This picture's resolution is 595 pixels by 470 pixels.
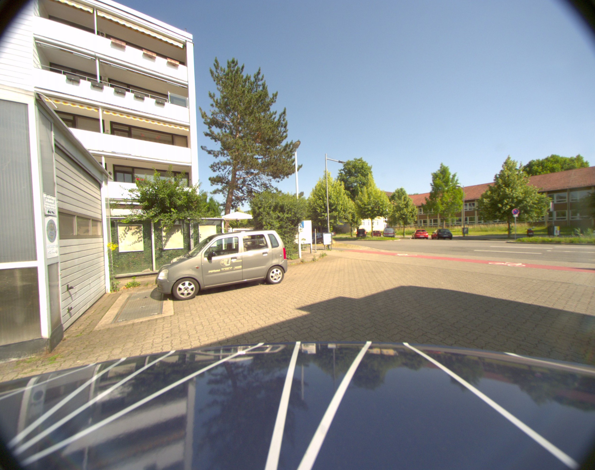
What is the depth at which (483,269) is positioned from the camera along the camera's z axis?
867 centimetres

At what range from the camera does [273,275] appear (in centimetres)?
608

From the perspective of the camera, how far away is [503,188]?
73.4 feet

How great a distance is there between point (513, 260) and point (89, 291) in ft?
58.6

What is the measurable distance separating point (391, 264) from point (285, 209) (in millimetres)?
5816

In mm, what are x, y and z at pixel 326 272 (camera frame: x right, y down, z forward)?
(1165, 1455, 8630)

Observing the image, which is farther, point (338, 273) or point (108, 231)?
point (338, 273)

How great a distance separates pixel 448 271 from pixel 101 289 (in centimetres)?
1134

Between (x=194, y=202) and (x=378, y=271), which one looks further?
(x=378, y=271)

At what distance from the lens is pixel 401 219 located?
3204 centimetres

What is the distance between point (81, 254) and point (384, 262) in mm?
11055

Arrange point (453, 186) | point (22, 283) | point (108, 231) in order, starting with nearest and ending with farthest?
1. point (22, 283)
2. point (108, 231)
3. point (453, 186)

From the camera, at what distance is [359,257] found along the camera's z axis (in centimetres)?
1343

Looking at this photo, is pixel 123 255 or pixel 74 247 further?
pixel 123 255

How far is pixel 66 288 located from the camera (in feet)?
12.0

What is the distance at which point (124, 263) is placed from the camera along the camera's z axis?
6646 mm

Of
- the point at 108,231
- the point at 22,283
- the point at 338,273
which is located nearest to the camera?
the point at 22,283

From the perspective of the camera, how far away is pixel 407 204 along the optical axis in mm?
32794

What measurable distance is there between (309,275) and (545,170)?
9727cm

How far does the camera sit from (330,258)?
43.1ft

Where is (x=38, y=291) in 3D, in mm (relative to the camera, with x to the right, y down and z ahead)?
(-3367, 693, 2703)

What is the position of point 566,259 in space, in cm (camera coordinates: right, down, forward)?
(1388, 116, 1083)

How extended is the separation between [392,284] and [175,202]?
7.55m
